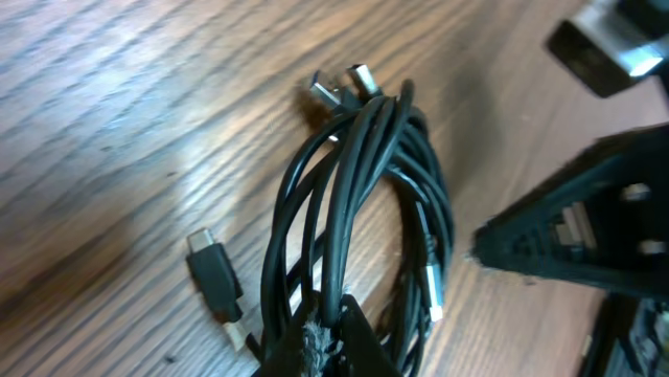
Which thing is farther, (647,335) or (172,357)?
(647,335)

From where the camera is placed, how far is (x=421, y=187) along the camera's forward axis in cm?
16.4

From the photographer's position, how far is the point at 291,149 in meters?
0.145

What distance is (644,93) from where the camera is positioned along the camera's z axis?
1.341 ft

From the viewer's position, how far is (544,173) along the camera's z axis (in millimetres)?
270

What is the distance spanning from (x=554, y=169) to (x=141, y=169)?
0.978ft

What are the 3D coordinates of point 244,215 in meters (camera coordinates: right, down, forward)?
(-0.036, 0.010, 0.134)

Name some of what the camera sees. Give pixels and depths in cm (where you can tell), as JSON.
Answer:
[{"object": "cables", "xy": [360, 199]}, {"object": "black plug", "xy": [215, 278], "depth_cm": 12.3}]

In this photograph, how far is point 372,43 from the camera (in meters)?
0.170

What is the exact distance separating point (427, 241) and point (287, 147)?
0.085 m

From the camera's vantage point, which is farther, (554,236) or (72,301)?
(554,236)

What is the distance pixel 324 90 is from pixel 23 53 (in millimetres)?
98

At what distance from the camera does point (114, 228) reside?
0.360 feet

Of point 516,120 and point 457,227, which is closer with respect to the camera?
point 457,227

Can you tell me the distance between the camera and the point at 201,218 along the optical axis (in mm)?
125

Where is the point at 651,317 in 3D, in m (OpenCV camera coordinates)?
(0.294, 0.119, 0.313)

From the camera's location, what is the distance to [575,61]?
15.4cm

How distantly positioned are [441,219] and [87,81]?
15.5cm
